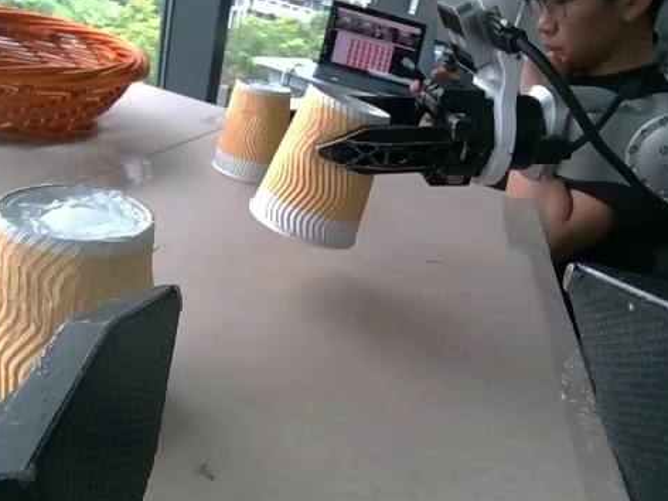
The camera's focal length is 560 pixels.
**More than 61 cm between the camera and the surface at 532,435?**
No

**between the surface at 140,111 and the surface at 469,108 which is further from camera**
The surface at 140,111

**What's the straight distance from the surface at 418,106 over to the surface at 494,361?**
Around 17.0 cm

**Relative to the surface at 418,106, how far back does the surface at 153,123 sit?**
Around 26.3 cm

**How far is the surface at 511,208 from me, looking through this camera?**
Around 73.5 cm

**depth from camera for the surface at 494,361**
Around 33.8 cm

